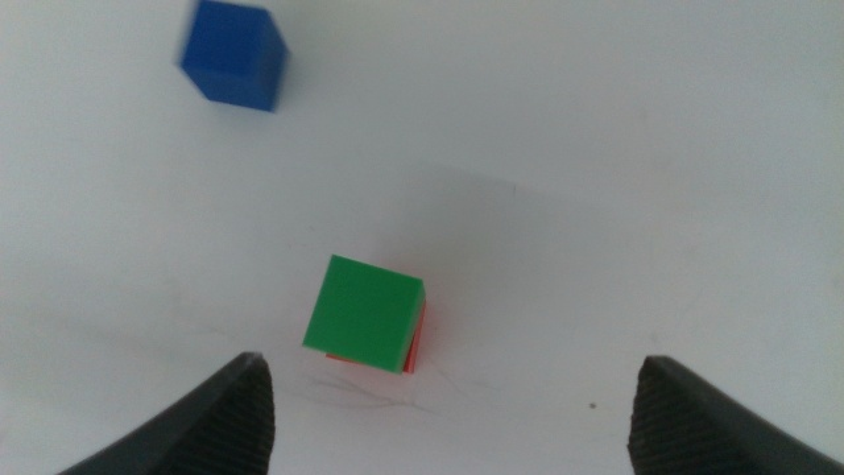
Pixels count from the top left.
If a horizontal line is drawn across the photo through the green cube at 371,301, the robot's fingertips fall below it.
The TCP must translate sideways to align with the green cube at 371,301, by 1.3 inches left.
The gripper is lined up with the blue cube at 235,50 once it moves 5.3 inches left and 1.9 inches up.
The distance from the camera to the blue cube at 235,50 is 15.9 inches.
